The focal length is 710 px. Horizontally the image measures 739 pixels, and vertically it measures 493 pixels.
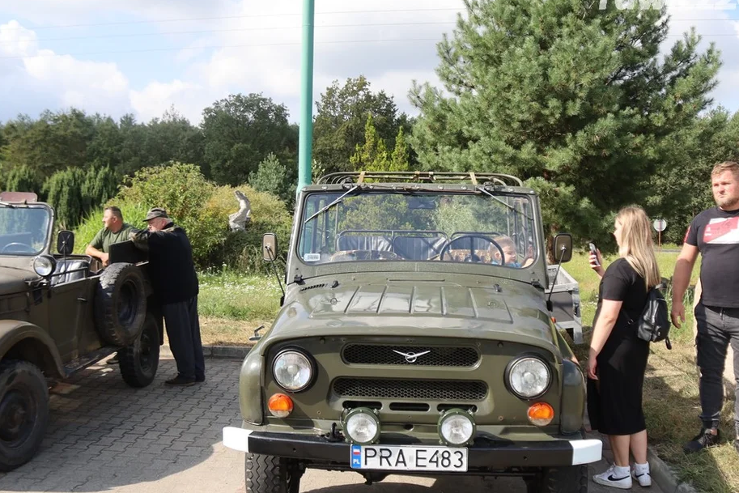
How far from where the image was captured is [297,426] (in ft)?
11.7

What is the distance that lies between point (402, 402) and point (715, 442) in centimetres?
288

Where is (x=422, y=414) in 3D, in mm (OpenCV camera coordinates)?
(263, 838, 3518)

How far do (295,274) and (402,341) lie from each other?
5.31 feet

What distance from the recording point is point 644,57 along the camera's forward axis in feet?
37.4

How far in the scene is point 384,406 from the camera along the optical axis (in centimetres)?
355

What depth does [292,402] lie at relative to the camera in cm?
354

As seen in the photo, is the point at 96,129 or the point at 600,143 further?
the point at 96,129

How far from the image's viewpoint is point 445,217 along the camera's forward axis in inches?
204

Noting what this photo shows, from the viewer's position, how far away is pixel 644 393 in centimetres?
671

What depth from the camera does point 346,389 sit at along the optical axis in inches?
141

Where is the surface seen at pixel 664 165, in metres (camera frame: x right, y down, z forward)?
(4.79, -1.31, 11.37)

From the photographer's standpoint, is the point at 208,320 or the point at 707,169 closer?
the point at 208,320

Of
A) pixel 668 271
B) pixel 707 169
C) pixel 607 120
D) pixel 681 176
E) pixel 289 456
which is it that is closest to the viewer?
pixel 289 456

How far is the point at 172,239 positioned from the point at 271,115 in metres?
55.9

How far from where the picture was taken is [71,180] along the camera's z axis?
3100 centimetres

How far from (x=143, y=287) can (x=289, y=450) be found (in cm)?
404

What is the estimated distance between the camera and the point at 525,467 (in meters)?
3.55

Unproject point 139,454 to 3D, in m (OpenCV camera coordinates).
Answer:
(-1.70, 1.54, 5.28)

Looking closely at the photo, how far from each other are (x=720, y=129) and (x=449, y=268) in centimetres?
868

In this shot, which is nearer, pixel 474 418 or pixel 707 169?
pixel 474 418

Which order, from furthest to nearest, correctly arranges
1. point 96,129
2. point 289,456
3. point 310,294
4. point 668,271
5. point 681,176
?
1. point 96,129
2. point 681,176
3. point 668,271
4. point 310,294
5. point 289,456

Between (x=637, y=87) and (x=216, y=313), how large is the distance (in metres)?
7.62
